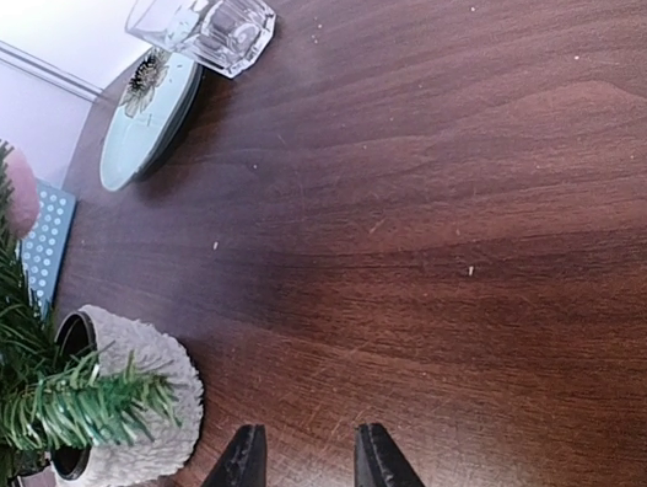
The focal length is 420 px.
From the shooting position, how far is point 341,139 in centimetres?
20.0

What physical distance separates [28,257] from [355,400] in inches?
20.29

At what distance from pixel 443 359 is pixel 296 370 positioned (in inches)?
2.75

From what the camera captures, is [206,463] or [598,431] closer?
[598,431]

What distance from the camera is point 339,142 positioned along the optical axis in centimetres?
20.1

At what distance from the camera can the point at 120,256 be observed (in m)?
0.350

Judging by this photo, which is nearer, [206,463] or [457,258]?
[457,258]

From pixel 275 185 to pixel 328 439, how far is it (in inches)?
5.25

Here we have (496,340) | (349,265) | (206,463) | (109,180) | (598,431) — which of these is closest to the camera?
(598,431)

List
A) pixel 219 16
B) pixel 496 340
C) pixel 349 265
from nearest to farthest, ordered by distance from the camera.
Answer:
pixel 496 340
pixel 349 265
pixel 219 16

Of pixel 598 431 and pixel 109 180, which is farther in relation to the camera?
pixel 109 180

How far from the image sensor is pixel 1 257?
15.5cm

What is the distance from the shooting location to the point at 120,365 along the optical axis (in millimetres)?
185

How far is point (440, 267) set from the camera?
0.485 ft

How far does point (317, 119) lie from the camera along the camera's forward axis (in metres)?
0.216

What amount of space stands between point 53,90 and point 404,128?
0.814 m

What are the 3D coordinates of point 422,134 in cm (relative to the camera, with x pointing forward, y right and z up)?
(16.8, 4.2, 4.5)

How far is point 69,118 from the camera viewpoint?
71.2cm

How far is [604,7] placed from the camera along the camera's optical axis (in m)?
0.120

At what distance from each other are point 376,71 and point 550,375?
15.9 cm

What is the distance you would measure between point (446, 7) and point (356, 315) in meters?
0.151

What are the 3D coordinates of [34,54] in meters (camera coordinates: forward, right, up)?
(0.603, -0.550, 0.356)

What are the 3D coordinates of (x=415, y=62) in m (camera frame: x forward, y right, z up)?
(0.181, 0.044, 0.085)
